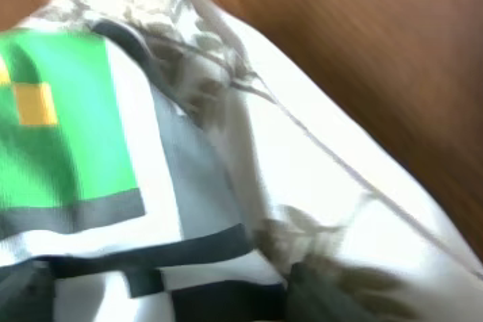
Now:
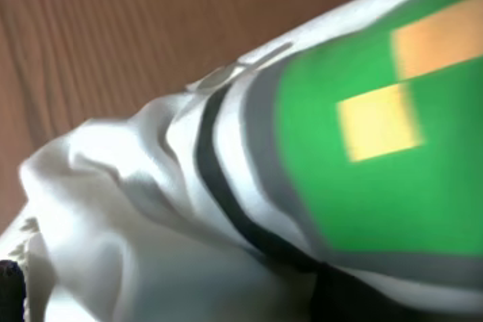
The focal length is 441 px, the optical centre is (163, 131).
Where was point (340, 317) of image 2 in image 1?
on the gripper
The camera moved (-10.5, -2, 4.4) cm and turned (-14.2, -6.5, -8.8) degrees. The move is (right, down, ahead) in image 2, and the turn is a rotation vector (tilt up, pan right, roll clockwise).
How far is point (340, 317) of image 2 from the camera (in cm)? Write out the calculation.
Same point in image 1: it moves with the camera, so can't triangulate
Depth by eye: about 8.0 cm
